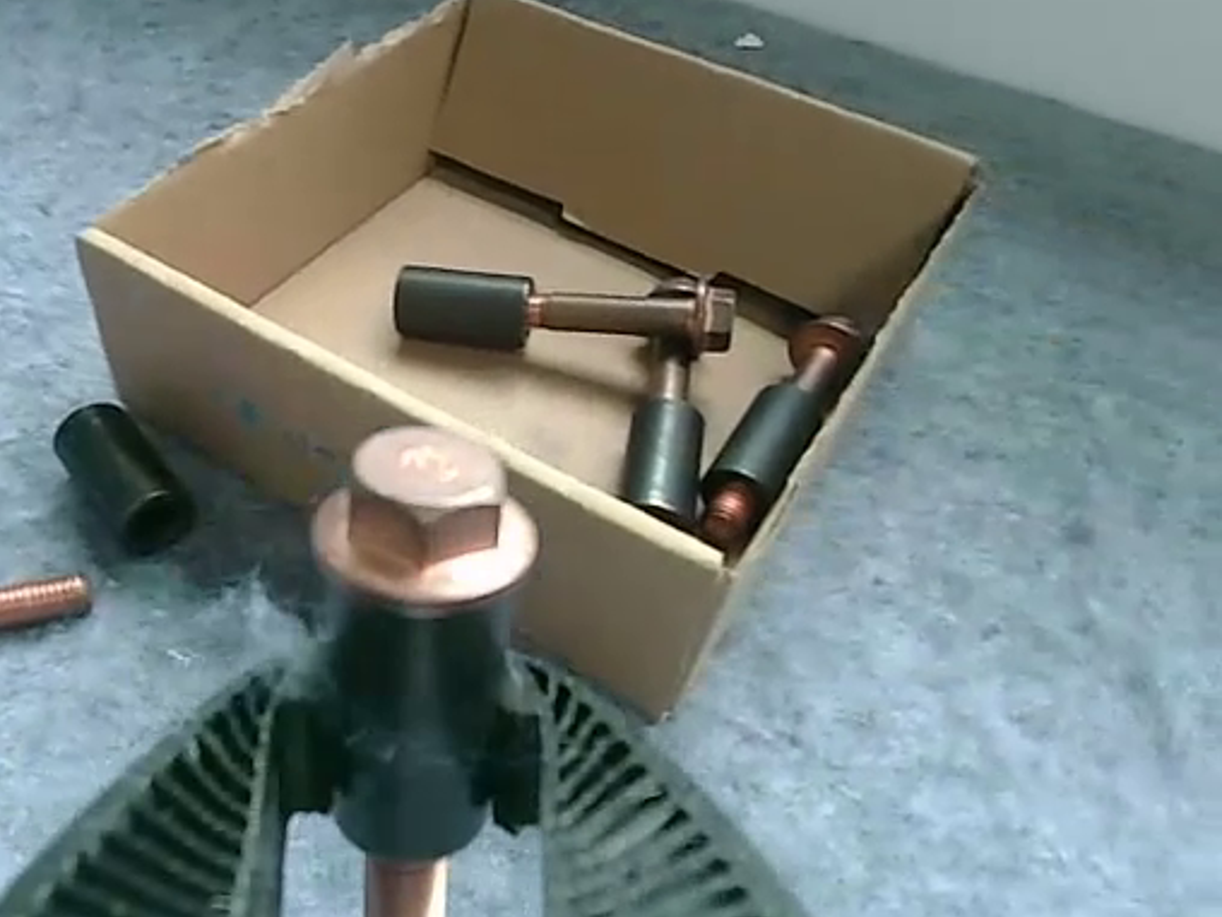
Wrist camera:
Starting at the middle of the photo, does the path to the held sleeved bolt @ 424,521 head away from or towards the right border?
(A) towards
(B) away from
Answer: (B) away from
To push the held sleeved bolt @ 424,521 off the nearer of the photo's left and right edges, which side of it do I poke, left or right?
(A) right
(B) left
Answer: (A) right
